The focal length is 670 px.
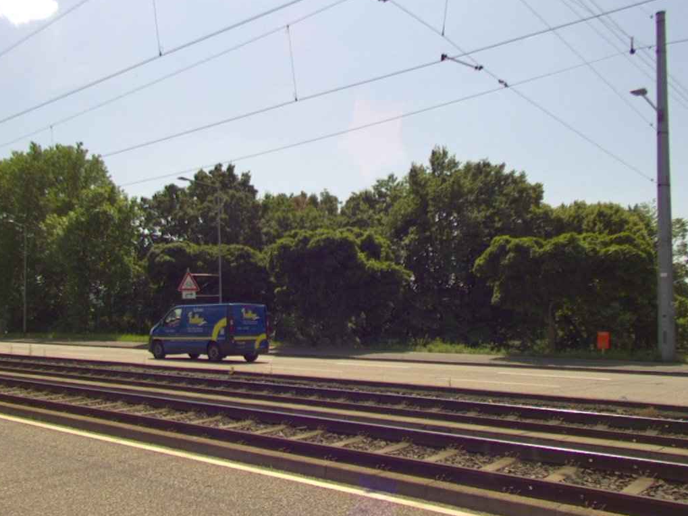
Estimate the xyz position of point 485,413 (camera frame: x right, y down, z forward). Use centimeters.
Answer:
(224, 241, 1079)

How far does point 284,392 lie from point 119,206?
40068mm

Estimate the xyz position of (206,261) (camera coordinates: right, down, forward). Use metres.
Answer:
(-7.61, 0.21, 36.87)

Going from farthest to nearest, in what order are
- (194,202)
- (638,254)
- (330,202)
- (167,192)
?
(330,202) → (194,202) → (167,192) → (638,254)

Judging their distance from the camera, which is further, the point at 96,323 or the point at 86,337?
the point at 96,323

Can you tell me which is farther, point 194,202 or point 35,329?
point 35,329

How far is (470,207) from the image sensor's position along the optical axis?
5014 centimetres

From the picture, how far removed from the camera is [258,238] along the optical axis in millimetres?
47820

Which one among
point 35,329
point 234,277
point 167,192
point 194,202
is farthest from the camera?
point 35,329

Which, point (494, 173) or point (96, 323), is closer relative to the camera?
point (494, 173)

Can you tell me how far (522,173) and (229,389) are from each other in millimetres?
38779

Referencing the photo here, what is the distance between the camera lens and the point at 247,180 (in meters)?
51.8

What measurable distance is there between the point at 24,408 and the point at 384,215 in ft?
133

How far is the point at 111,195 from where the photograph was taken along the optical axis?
4974 cm

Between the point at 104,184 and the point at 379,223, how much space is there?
26.3 m

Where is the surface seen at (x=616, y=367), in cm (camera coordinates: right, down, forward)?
(840, 331, 2134)

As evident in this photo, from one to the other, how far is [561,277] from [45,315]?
168ft

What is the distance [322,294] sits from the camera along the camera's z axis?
3178 centimetres

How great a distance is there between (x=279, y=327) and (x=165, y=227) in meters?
31.2

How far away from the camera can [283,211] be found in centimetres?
5037

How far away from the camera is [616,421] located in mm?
9752

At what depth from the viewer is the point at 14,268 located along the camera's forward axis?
179 ft

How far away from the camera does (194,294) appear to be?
35.5 m
